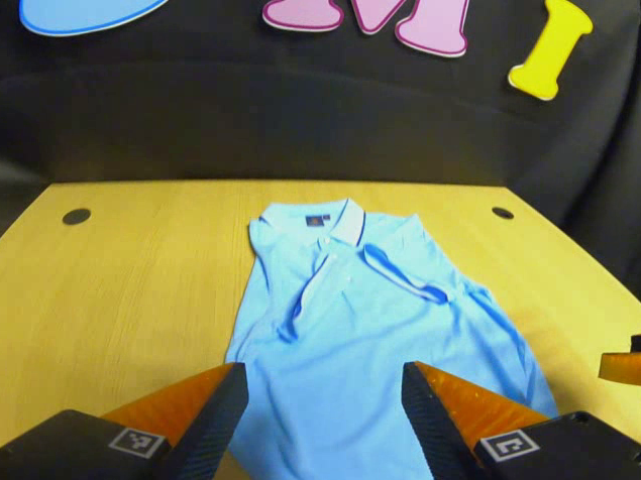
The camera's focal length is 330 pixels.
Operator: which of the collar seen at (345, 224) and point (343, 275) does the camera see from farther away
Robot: Farther: the collar seen at (345, 224)
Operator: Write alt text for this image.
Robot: A robot gripper's jaws over a light blue polo shirt laid out on a wooden table.
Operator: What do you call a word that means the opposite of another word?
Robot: An antonym
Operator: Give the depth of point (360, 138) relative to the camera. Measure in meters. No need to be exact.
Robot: Roughly 0.56 m.
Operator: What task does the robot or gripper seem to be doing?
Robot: Probably folding a shirt
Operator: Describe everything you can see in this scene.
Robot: A light blue collared shirt lies on a pale wooden table, with orange and black gripper jaws reaching in from the bottom of the view. Behind the table hangs a dark cloth with colourful letter-like cutouts on it, including pink and yellow ones. Part of another orange and black object shows at the right edge.
